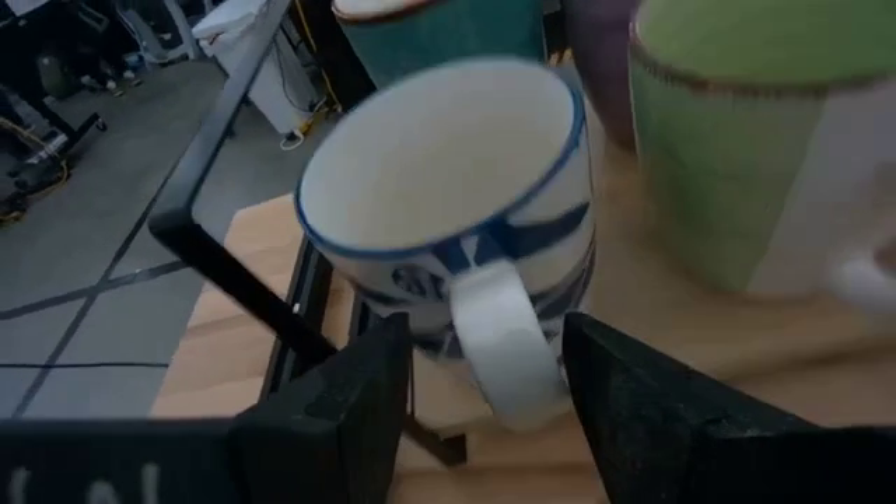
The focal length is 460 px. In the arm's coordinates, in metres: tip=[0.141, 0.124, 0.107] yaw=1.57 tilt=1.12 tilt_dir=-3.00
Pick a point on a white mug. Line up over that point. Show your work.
White mug: at (468, 277)
Going straight down, the gripper lands at: (493, 335)
Error right in the picture ~ -0.002 m
Error up in the picture ~ 0.006 m
Picture right, in the arm's axes = (cos(yaw), sin(yaw)) = (cos(1.57), sin(1.57)) = (0.001, 1.000)
Picture up, in the arm's axes = (-sin(yaw), cos(yaw)) = (-1.000, 0.001)
Move = error right * picture right + error up * picture up = -0.002 * (0.001, 1.000) + 0.006 * (-1.000, 0.001) = (-0.006, -0.002) m
Goal = tip + move = (0.141, 0.124) + (-0.006, -0.002) = (0.135, 0.122) m
Distance to move = sqrt((-0.006)**2 + (-0.002)**2) = 0.006 m
Lined up before the move (within 0.02 m)? 0.006 < 0.02, so yes
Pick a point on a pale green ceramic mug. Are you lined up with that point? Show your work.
Pale green ceramic mug: at (753, 195)
Going straight down, the gripper lands at: (493, 335)
Error right in the picture ~ 0.072 m
Error up in the picture ~ 0.033 m
Picture right, in the arm's axes = (cos(yaw), sin(yaw)) = (cos(1.57), sin(1.57)) = (0.001, 1.000)
Picture up, in the arm's axes = (-sin(yaw), cos(yaw)) = (-1.000, 0.001)
Move = error right * picture right + error up * picture up = 0.072 * (0.001, 1.000) + 0.033 * (-1.000, 0.001) = (-0.033, 0.072) m
Goal = tip + move = (0.141, 0.124) + (-0.033, 0.072) = (0.108, 0.196) m
Distance to move = sqrt((-0.033)**2 + 0.072**2) = 0.079 m
Lined up (within 0.02 m)? 0.079 >= 0.02, so no
